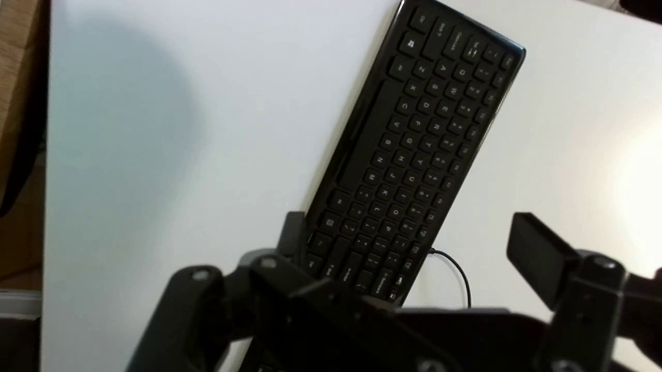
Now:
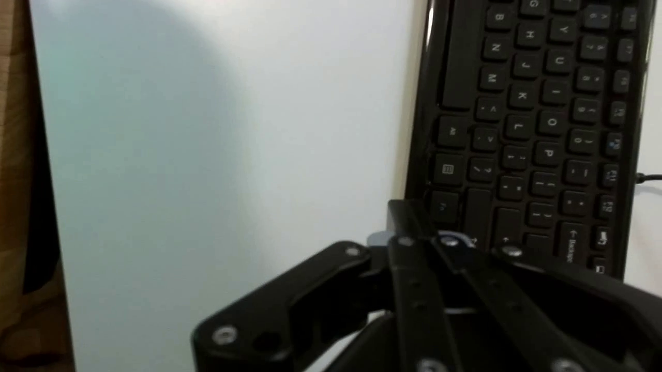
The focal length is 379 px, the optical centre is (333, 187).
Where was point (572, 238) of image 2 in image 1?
[384, 277]
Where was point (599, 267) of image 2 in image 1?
[392, 295]
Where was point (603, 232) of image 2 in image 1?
[400, 278]
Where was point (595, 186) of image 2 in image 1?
[405, 253]
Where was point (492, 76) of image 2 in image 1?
[372, 176]
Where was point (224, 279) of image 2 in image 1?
[167, 252]
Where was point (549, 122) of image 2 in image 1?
[394, 211]
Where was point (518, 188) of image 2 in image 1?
[365, 243]
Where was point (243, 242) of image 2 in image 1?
[187, 232]
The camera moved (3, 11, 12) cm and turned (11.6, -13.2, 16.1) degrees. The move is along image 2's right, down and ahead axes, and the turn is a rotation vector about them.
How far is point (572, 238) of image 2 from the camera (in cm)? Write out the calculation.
In image 1: (384, 277)
Lens distortion: small
Corrected for the turn = (384, 277) rotated by (-11.6, 13.2, -16.1) degrees = (523, 338)
Parallax in y = 338 - 238 = 100 px
Pixels from centre = 338 - 187 = 151 px
Depth = (focal length * move down - pixels from centre * move ahead) / parallax = (379 * 11 - 151 * 12) / 100 = (4169 - 1812) / 100 = 2357 / 100 = 23.6 cm
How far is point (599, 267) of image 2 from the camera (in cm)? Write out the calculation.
In image 1: (392, 295)
Lens distortion: small
Corrected for the turn = (392, 295) rotated by (-11.6, 13.2, -16.1) degrees = (540, 358)
Parallax in y = 358 - 267 = 91 px
Pixels from centre = 358 - 187 = 171 px
Depth = (focal length * move down - pixels from centre * move ahead) / parallax = (379 * 11 - 171 * 12) / 91 = (4169 - 2052) / 91 = 2117 / 91 = 23.3 cm
